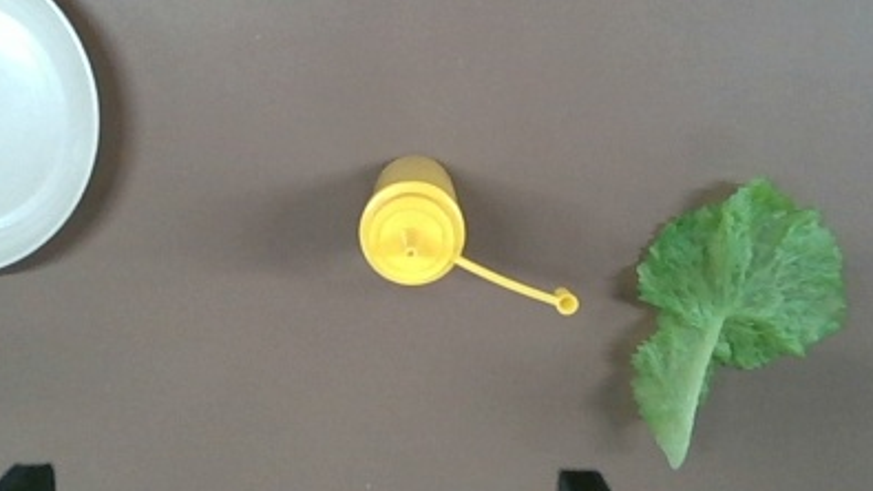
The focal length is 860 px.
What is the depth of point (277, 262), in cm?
53.3
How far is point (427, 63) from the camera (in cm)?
51.1
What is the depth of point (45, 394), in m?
0.56
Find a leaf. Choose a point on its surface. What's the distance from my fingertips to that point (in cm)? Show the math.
Where the fingertips would meet: pixel (314, 490), depth ≈ 16.4 cm
Leaf: pixel (734, 304), depth ≈ 49.5 cm
Ahead = object depth - fingertip depth = 49.5 - 16.4 = 33.1 cm
Right of the fingertips ≈ 22.2 cm
Down from the fingertips ≈ 1.3 cm
Distance = sqrt(ahead^2 + right^2 + down^2) = sqrt(33.1^2 + 22.2^2 + 1.3^2) = 39.9 cm
